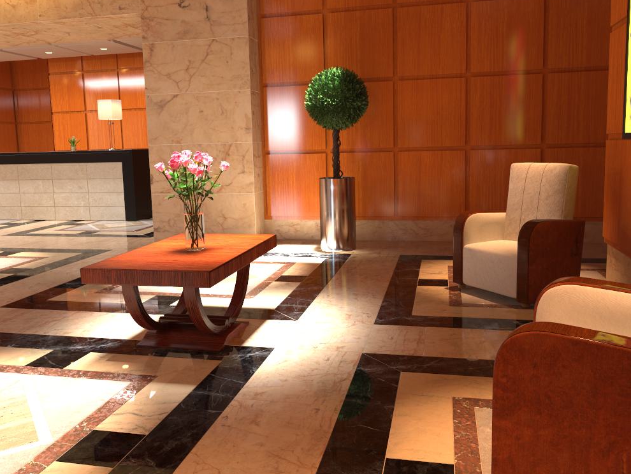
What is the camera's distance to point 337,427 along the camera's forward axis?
233cm

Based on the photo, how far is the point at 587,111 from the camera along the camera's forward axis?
5.98 m

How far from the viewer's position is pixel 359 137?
6.55 meters

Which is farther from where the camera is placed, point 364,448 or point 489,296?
point 489,296

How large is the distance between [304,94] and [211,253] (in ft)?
12.5

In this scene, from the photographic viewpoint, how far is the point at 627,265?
398 cm

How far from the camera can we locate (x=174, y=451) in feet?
7.13

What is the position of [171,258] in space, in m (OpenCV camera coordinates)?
(-0.80, 0.12, 3.14)

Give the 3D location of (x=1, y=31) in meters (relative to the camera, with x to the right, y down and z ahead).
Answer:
(-4.15, -2.71, 7.36)

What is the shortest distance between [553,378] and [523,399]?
112mm

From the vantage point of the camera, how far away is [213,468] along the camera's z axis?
2.06m

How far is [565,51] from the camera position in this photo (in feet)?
19.4

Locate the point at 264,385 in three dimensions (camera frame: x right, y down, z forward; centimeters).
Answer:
(-25, 71, 274)

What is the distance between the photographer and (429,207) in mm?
6505

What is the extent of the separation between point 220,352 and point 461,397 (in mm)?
1343

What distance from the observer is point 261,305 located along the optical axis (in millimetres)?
4099

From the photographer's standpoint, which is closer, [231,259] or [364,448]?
[364,448]

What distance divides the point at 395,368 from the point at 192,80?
15.7 ft

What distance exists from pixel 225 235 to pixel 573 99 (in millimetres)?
4224

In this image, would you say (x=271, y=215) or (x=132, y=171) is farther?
(x=132, y=171)

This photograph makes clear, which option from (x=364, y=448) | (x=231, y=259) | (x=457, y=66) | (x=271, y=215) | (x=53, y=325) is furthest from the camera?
(x=271, y=215)

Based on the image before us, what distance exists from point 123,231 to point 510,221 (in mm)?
5534

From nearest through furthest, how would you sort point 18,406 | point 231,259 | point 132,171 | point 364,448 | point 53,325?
1. point 364,448
2. point 18,406
3. point 231,259
4. point 53,325
5. point 132,171
